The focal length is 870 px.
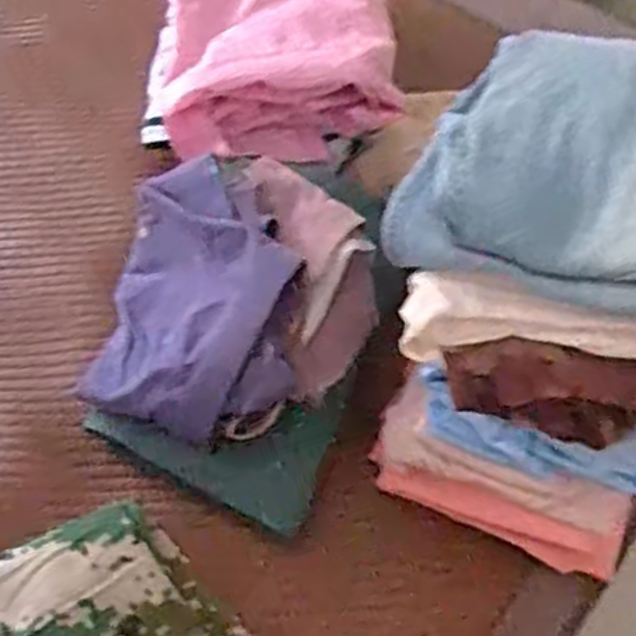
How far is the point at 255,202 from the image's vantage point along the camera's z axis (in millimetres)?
669

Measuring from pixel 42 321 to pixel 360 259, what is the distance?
0.28 m

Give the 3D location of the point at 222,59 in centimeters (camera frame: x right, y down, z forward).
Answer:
(-8.3, -21.2, 76.9)

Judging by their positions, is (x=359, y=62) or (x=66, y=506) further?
(x=359, y=62)

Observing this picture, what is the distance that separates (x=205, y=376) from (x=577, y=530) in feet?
0.92

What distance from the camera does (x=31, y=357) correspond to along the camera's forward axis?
28.15 inches

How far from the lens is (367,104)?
773 millimetres

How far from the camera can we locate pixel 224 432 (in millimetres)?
621

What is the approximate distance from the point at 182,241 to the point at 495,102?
0.813 feet

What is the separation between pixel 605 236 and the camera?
0.50 m

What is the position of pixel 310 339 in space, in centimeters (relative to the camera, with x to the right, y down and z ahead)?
(-0.6, 1.8, 62.0)

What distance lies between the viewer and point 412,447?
24.64 inches

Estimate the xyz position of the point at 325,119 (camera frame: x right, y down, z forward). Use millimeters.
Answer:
(4, -163, 779)

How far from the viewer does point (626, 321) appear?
1.662 ft

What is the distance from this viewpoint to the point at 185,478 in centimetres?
63.1

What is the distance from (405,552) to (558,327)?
208 mm

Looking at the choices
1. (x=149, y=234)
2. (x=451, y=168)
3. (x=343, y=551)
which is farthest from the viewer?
(x=149, y=234)

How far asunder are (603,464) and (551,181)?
0.20 meters

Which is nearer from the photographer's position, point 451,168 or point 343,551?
point 451,168

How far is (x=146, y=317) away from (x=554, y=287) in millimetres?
307

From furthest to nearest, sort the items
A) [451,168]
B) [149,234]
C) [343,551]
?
1. [149,234]
2. [343,551]
3. [451,168]

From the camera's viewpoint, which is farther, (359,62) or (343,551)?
(359,62)

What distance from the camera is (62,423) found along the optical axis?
68.1 cm
